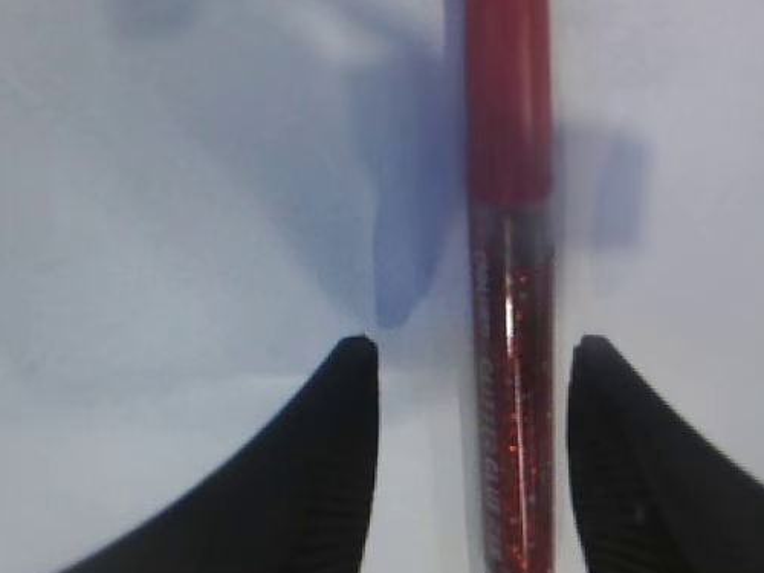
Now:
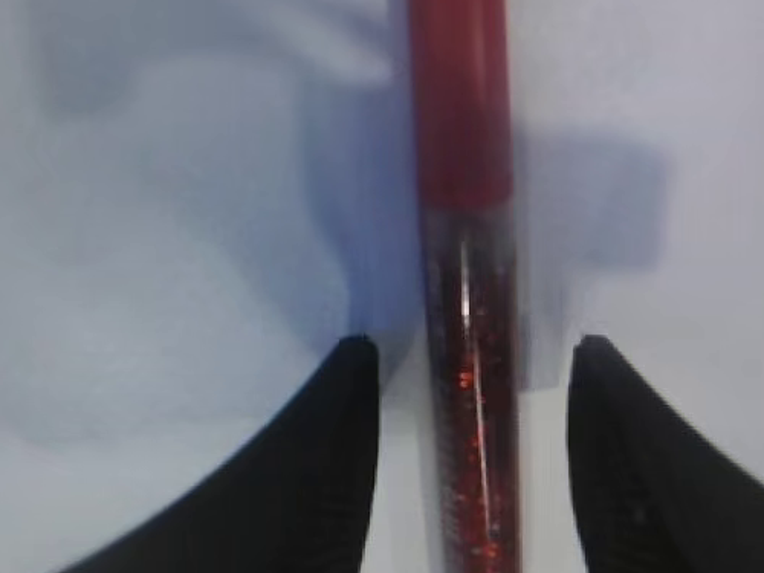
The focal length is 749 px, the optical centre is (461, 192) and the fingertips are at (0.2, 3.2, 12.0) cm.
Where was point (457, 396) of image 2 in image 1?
[499, 374]
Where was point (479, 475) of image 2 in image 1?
[516, 449]
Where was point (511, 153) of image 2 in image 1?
[551, 154]
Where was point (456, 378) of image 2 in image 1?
[498, 357]
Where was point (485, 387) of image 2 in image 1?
[523, 366]
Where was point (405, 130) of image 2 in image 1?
[456, 130]
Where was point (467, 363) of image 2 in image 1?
[508, 343]
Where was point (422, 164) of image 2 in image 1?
[471, 161]
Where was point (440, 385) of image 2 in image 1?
[484, 363]
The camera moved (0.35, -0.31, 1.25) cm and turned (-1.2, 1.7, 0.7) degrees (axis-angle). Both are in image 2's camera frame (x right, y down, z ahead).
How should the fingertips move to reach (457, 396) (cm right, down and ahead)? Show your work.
Same point in image 1: (499, 374)
Lens distortion: small
Without the rotation = (499, 374) rotated by (1.2, -1.7, -0.7) degrees = (479, 357)
Parallax in y = 357 - 396 = -39 px
Pixels from centre = 357 - 192 = 165 px
Depth = (focal length * move down - pixels from centre * move ahead) / parallax = (749 * (-0.31) - 165 * 1.25) / (-39) = (-232.19 - 206.25) / (-39) = -438.44 / (-39) = 11.2 cm
Right of the camera = (x - centre x) * depth / focal length = (457 - 461) * 11.2 / 749 = -0.1 cm
Down from the camera = (y - centre y) * depth / focal length = (396 - 192) * 11.2 / 749 = 3.1 cm
Offset = (right, down, depth) - fingertips = (-0.1, 3.1, 11.2) - (0.2, 3.2, 12.0) = (-0.3, -0.1, -0.8) cm
Would closing now pinch that exact spot? yes
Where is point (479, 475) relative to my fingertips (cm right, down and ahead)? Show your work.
Same point in image 1: (516, 449)
Lens distortion: small
Without the rotation = (516, 449) rotated by (1.2, -1.7, -0.7) degrees = (496, 431)
Parallax in y = 431 - 475 = -44 px
Pixels from centre = 431 - 192 = 239 px
Depth = (focal length * move down - pixels from centre * move ahead) / parallax = (749 * (-0.31) - 239 * 1.25) / (-44) = (-232.19 - 298.75) / (-44) = -530.94 / (-44) = 12.1 cm
Right of the camera = (x - centre x) * depth / focal length = (479 - 461) * 12.1 / 749 = 0.3 cm
Down from the camera = (y - centre y) * depth / focal length = (475 - 192) * 12.1 / 749 = 4.6 cm
Offset = (right, down, depth) - fingertips = (0.3, 4.6, 12.1) - (0.2, 3.2, 12.0) = (0.1, 1.4, 0.1) cm
Would closing now pinch that exact spot? maybe
